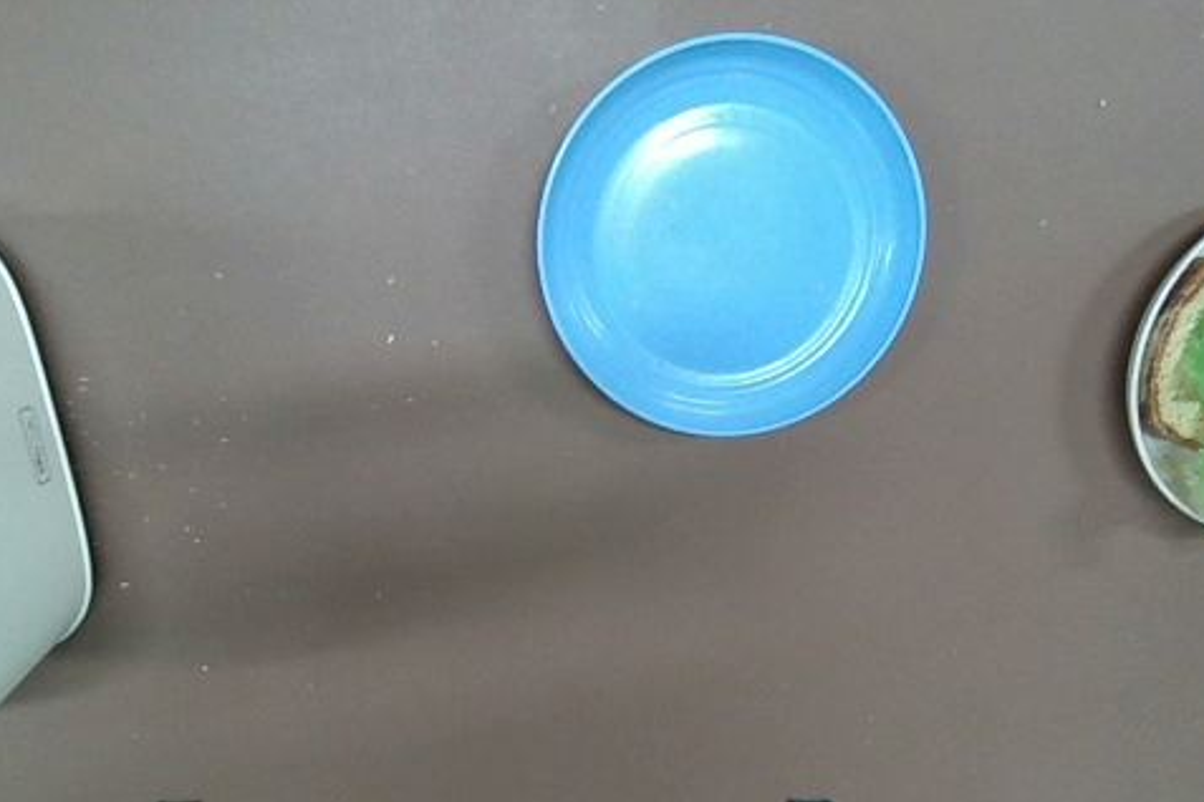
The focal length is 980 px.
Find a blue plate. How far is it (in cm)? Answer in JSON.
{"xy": [730, 245], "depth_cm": 50.4}
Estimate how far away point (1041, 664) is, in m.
0.594
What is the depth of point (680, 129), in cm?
48.5
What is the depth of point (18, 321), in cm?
46.6
